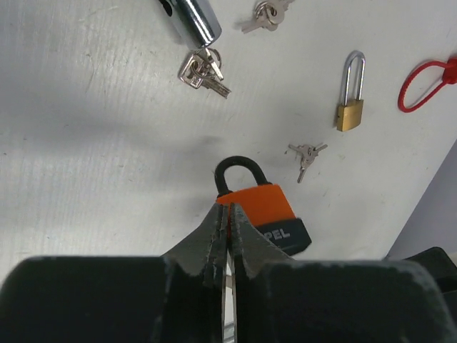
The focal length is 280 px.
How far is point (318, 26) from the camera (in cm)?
21.6
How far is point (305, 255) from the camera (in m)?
0.392
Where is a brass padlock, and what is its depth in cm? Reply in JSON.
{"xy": [350, 110], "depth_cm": 27.3}
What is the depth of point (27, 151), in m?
0.142
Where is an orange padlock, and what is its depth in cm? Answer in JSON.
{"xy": [264, 203], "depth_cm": 16.4}
